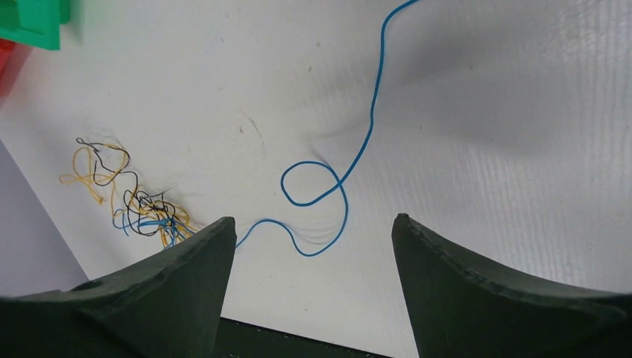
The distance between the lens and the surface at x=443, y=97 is 18 cm.
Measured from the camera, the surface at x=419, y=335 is 11 cm away.
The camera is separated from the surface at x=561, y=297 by 5 cm.
